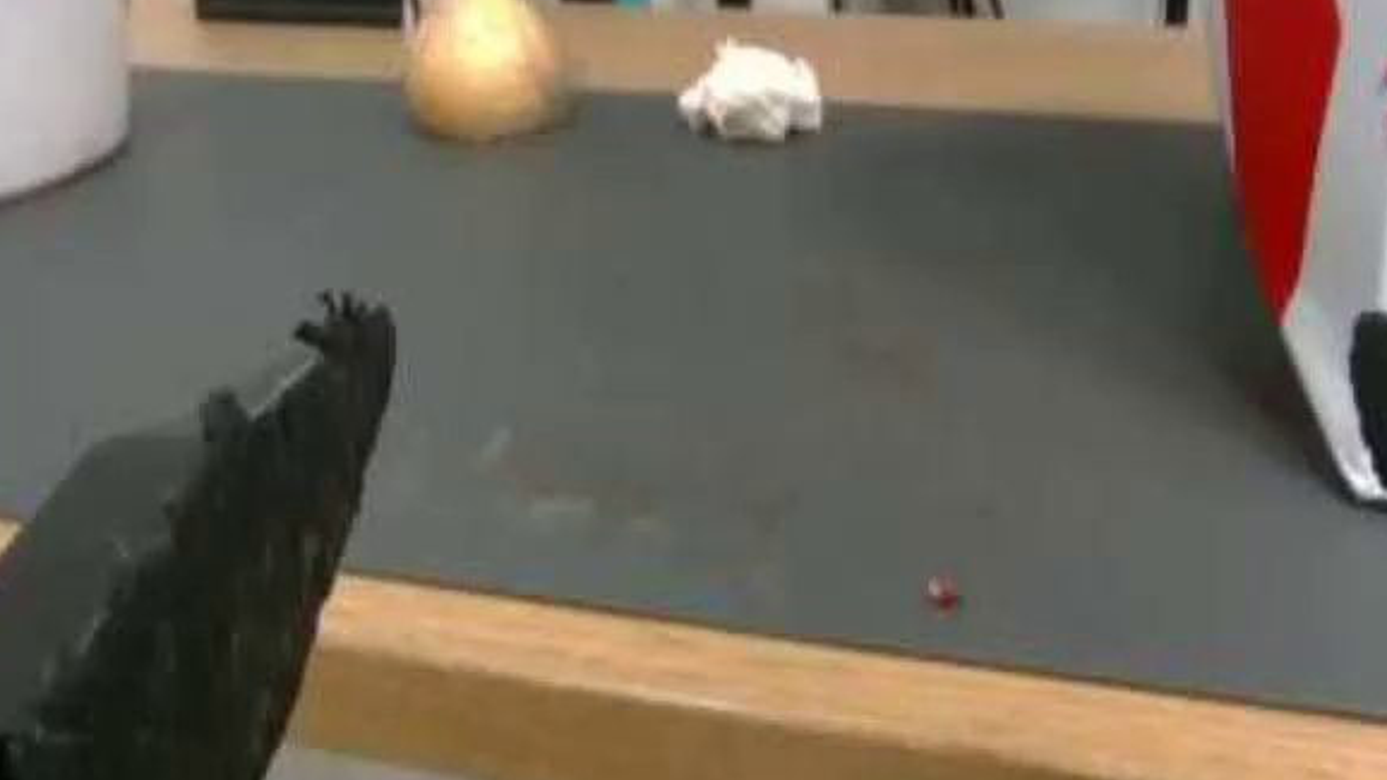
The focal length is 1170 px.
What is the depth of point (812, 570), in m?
0.274
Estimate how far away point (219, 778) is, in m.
0.094
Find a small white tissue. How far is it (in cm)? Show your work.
Position in the image: (757, 97)
Endpoints: (682, 91), (819, 91)
Size in pixels = 819 - 682 = 137 px
Real size ~ 6.9 cm
Distance from the camera = focal length * real size / size in pixels = 1170 * 6.9 / 137 = 58.9 cm
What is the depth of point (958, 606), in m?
0.262
